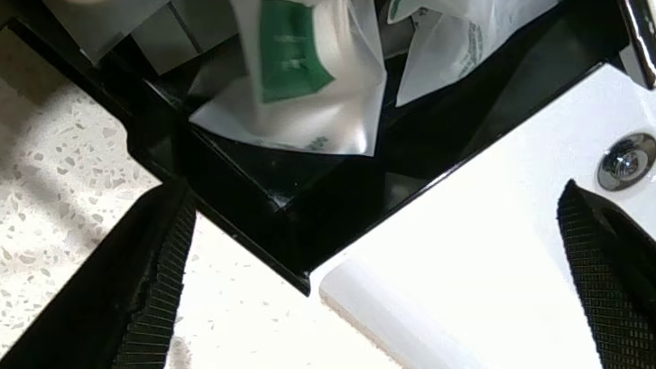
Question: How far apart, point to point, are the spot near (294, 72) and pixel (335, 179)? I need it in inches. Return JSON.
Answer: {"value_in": 2.4}

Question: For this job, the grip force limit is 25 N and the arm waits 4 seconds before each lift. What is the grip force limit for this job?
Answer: 25 N

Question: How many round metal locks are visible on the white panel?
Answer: One

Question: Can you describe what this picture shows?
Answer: A gripper's two dark jaws are above an open black-edged drawer with a white front, which holds translucent bags, one of them with something green and white inside.

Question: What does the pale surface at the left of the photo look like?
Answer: It is an off-white surface speckled with small grey and tan flecks.

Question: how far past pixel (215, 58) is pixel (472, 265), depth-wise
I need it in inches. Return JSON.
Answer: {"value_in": 12.2}

